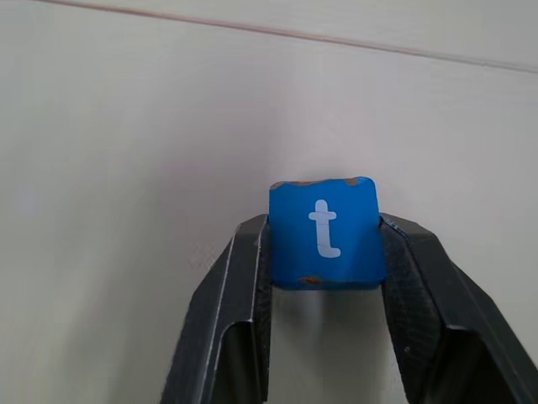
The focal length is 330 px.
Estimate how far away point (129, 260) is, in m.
0.105
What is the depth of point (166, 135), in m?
0.126
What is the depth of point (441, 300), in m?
0.061
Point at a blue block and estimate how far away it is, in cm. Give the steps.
Location: (324, 222)
Edges: (322, 181), (329, 288)
Size in the image = √((329 - 322)² + (288 - 181)²) = 107 px
Actual size ≈ 3.2 cm
Distance from the camera = focal length × actual size / size in the image = 330 × 3.2 / 107 = 9.9 cm
